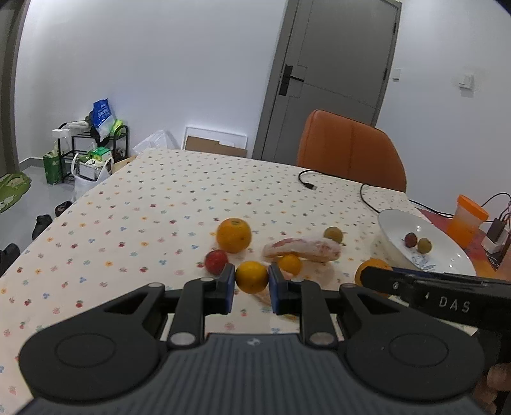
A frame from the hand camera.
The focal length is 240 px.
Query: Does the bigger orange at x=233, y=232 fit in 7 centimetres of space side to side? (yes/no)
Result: yes
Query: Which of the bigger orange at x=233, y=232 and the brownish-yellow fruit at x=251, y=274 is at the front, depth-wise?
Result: the brownish-yellow fruit
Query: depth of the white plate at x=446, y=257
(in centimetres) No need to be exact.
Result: 32 centimetres
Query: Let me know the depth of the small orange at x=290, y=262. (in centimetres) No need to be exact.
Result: 23 centimetres
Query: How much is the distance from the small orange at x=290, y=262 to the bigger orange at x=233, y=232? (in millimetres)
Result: 66 millimetres
